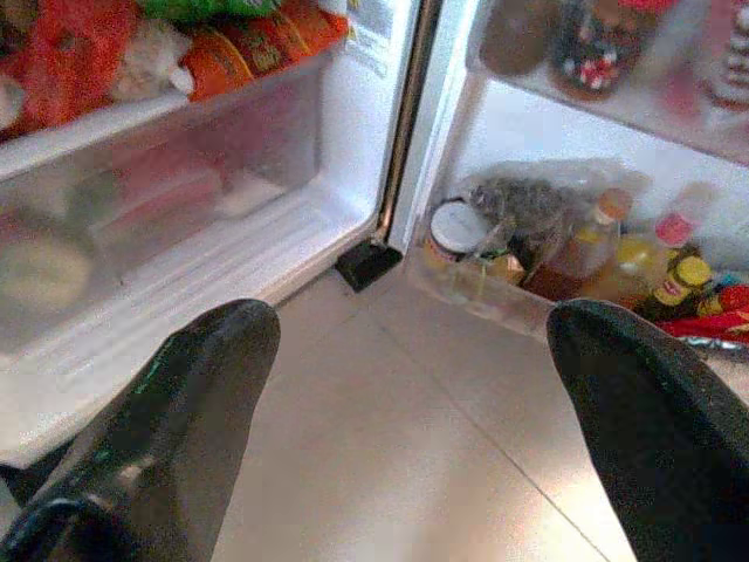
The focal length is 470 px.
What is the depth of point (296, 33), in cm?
53.3
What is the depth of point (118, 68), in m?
0.438
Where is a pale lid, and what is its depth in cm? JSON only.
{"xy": [461, 228], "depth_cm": 62.3}
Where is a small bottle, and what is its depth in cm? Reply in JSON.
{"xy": [591, 245], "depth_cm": 57.3}
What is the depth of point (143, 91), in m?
0.460
